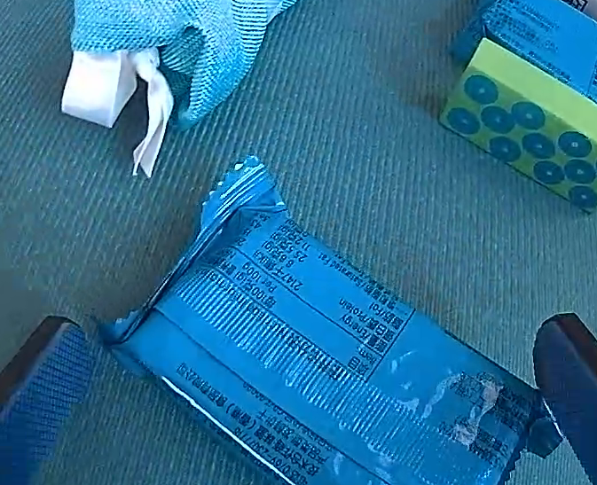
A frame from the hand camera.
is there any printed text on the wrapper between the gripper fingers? yes, it has printed text on it.
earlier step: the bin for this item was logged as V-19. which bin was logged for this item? the bin logged for it was V-19.
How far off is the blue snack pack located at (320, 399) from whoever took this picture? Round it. 11 cm
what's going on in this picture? a gripper is positioned around a shiny blue packet on a ribbed teal surface, with a woven teal item with a white ribbon and a green patterned box nearby.
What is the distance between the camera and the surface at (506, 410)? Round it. 11 cm
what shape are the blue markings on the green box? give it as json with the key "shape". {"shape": "circle"}
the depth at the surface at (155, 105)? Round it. 13 cm
